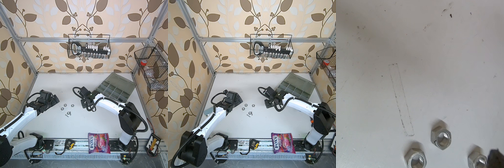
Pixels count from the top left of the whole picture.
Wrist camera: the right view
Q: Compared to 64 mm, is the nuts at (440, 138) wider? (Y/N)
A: N
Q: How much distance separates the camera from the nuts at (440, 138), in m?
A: 0.221 m
